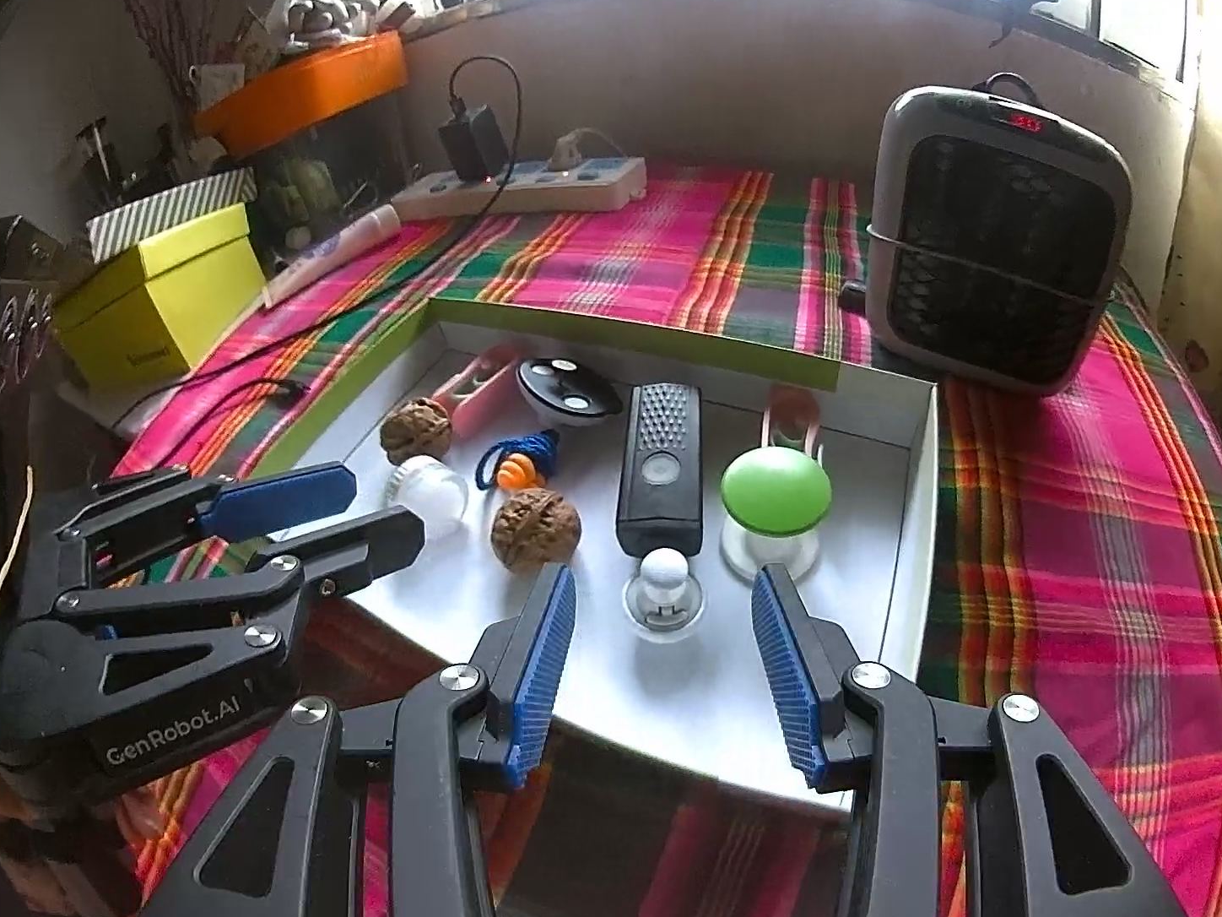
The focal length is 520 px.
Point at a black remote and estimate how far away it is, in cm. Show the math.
Position in the image: (660, 511)
Endpoints: (621, 470), (700, 470)
Apparent size = 700 - 621 = 79 px
Real size: about 2.6 cm
Depth = focal length * real size / apparent size = 520 * 2.6 / 79 = 17.1 cm
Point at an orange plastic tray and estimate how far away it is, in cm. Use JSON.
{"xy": [313, 88], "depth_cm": 33.9}
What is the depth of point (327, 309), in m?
0.332
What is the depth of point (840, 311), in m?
0.266
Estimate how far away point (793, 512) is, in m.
0.144
